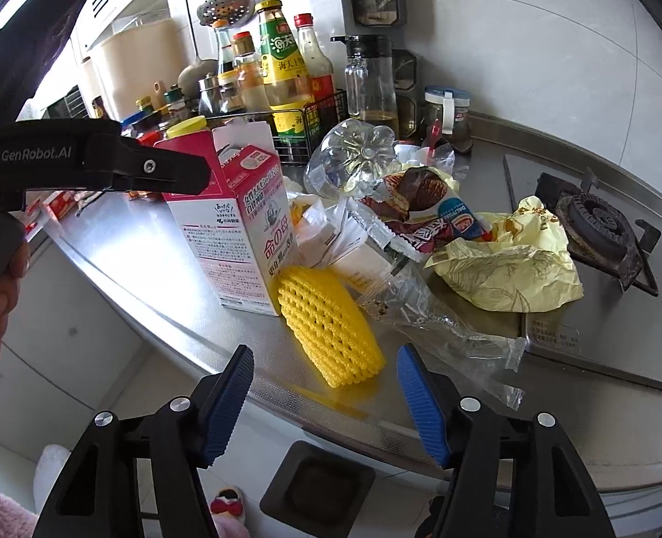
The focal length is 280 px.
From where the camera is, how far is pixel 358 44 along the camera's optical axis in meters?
0.29

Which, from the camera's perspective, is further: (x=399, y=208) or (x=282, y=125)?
(x=282, y=125)

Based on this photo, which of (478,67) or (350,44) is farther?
(478,67)

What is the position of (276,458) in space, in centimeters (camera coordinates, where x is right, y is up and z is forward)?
(-18.2, -63.9, 77.5)

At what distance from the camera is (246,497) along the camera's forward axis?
0.67 meters

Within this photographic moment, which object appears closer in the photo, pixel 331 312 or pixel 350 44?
pixel 331 312

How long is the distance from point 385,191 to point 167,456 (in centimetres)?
16.4

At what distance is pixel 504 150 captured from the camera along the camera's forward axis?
1.444 ft

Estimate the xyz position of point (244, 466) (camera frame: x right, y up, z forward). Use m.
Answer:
(-0.294, -0.677, 0.755)

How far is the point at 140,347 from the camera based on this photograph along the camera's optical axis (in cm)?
103.5

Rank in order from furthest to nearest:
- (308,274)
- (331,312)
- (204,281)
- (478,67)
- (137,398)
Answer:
(137,398) → (478,67) → (204,281) → (308,274) → (331,312)

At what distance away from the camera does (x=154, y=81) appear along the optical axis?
45.7 cm

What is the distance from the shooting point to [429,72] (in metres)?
0.44

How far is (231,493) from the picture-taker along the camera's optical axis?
2.186 ft

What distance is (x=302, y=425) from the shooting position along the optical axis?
0.16 metres

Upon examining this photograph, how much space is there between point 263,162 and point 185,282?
0.528ft

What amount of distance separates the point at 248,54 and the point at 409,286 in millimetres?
396

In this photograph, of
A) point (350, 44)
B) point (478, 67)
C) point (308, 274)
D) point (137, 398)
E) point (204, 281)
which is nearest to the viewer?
point (308, 274)

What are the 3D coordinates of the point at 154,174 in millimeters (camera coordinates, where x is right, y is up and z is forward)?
(-67, 37, 87)

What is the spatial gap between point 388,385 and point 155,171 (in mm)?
176

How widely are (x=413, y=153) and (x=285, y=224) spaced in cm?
19.9

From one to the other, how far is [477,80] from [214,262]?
0.57m

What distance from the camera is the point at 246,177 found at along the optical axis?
152 mm
